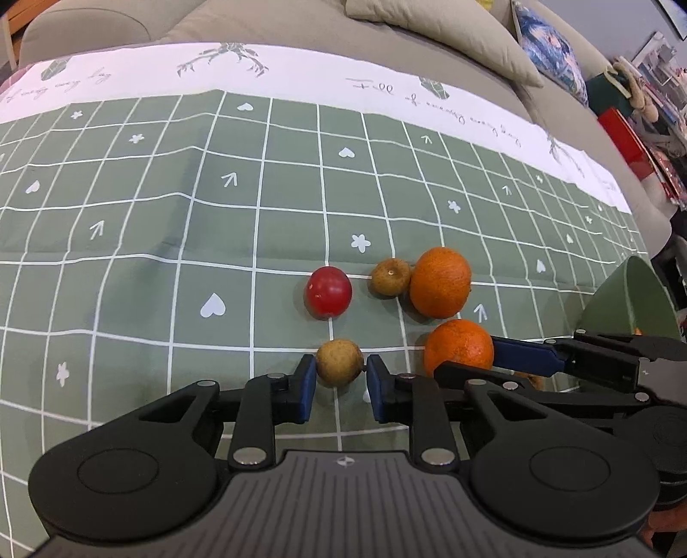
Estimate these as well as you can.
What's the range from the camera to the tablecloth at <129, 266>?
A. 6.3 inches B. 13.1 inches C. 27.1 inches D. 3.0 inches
A. 6.3 inches
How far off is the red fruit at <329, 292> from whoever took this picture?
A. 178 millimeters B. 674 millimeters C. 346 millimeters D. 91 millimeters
A. 178 millimeters
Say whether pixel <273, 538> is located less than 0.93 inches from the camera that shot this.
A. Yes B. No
B. No
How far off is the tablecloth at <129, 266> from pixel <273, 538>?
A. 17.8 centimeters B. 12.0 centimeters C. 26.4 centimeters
A. 17.8 centimeters
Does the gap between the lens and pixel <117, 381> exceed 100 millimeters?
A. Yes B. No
A. Yes
